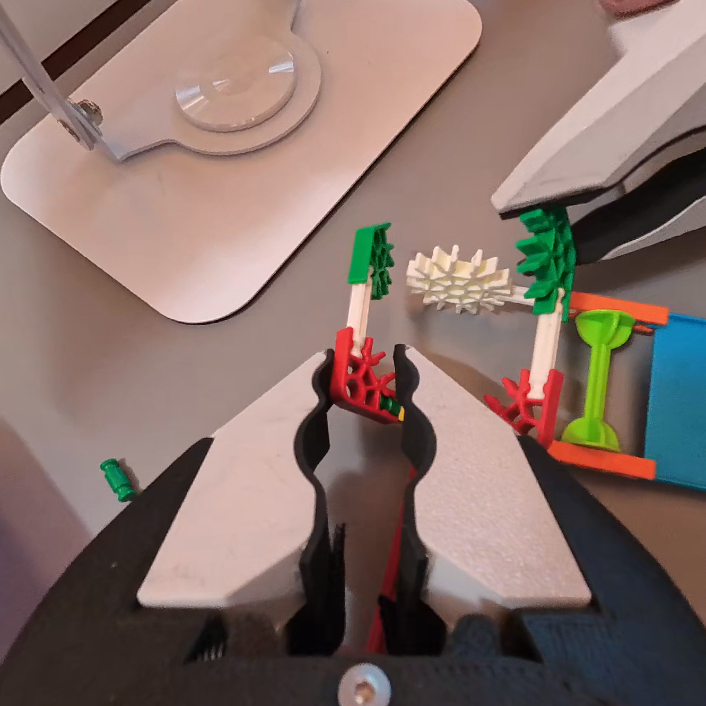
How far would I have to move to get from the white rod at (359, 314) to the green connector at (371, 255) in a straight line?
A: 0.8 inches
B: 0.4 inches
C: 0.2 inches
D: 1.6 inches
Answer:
A
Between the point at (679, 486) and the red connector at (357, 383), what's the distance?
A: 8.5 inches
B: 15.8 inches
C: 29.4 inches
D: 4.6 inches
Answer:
D
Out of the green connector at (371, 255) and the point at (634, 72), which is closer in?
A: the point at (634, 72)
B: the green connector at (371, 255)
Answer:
A
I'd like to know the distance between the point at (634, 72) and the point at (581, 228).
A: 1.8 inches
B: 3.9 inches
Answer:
A
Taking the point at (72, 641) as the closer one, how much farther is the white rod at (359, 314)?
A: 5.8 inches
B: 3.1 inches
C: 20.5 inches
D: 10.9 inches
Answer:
B
